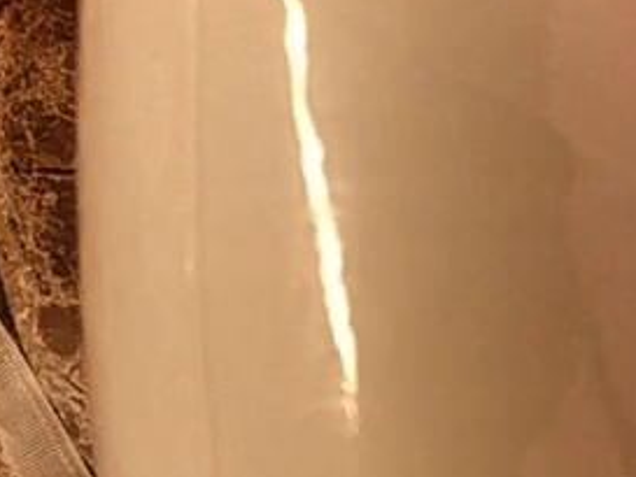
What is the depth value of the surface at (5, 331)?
About 22.2 cm from the camera.
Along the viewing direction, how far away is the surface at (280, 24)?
Its depth is about 5.7 cm.
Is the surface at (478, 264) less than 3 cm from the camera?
no
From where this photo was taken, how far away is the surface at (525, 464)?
I'd say 5.2 cm.
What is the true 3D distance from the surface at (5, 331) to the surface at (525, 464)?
~20.1 cm
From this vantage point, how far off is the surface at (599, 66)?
Close to 5.4 cm.
